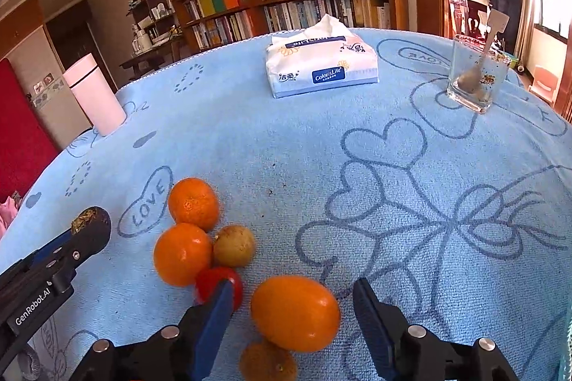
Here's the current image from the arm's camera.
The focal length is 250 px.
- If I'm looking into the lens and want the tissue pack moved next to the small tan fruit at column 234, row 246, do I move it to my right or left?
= right
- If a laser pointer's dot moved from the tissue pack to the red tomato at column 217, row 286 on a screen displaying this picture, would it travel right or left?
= left
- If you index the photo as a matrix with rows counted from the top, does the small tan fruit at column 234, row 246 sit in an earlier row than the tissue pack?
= no
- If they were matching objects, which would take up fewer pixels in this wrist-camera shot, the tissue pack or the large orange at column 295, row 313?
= the tissue pack
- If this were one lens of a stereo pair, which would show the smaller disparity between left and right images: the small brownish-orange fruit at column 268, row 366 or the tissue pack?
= the tissue pack
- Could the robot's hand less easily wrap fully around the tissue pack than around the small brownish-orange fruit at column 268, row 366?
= yes
